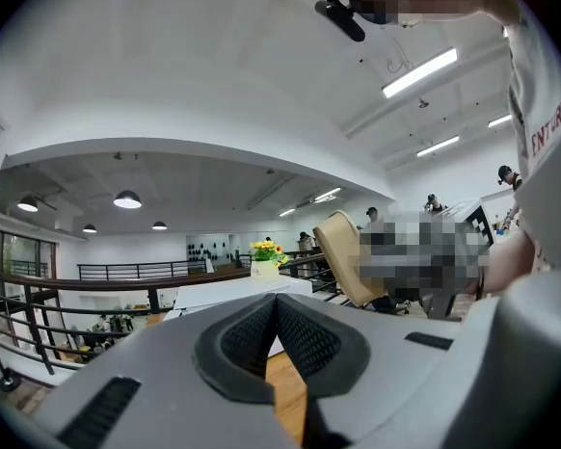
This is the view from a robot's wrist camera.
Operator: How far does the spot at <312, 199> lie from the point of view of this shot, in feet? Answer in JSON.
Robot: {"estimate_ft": 17.4}
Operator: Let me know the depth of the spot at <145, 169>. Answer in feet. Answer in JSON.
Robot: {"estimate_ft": 8.0}
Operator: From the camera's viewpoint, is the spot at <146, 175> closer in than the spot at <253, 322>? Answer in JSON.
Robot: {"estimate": false}
